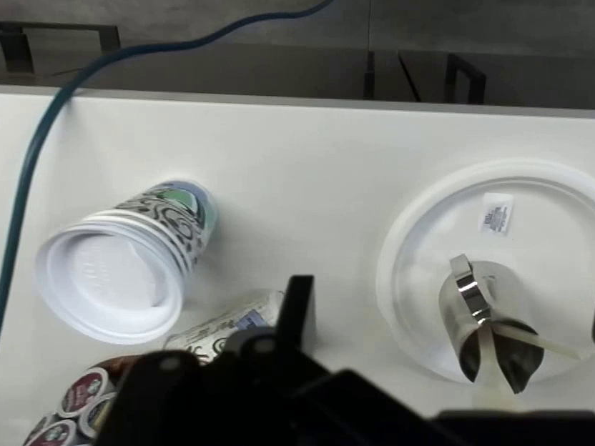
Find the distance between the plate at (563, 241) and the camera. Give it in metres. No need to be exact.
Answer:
0.43 m or so.
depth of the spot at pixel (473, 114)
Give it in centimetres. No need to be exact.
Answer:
Approximately 41 cm.
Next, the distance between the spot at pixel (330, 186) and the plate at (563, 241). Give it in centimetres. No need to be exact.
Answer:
The distance is about 21 cm.
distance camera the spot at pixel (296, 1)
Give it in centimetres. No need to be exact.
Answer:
It's 119 cm away.
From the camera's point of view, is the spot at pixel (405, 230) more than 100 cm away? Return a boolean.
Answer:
false
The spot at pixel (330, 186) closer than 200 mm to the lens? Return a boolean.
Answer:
false
